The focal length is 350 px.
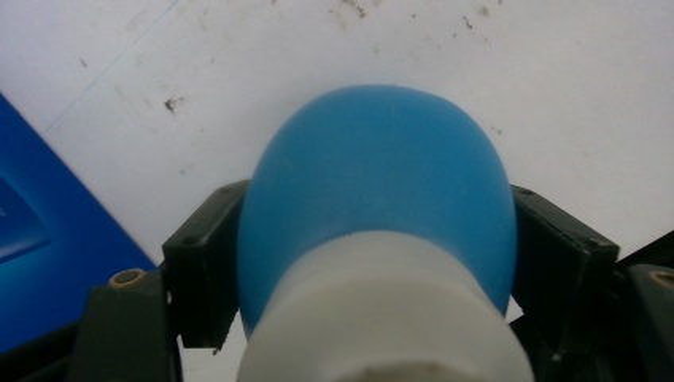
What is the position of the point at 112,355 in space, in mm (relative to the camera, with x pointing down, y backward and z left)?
(26, -53, 35)

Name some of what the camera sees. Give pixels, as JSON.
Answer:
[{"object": "round blue plastic bottle", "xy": [374, 198]}]

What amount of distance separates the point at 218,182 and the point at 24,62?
0.454ft

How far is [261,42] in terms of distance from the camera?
0.204 metres

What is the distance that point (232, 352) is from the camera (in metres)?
0.262

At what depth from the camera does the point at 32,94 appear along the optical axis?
0.714ft

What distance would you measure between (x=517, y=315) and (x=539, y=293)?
184 millimetres

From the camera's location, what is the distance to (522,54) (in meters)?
0.199

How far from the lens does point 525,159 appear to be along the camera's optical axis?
0.214 meters

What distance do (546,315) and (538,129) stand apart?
15.9 cm

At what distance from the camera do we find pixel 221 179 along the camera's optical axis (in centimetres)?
22.6

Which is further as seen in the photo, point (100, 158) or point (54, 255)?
point (100, 158)

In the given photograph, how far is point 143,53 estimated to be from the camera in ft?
0.685

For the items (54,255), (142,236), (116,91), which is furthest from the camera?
(142,236)

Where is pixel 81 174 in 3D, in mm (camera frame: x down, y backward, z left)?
(-11, -230, 171)

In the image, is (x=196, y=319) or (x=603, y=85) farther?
(x=603, y=85)

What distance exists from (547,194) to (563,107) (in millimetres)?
54

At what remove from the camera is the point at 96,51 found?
8.25 inches
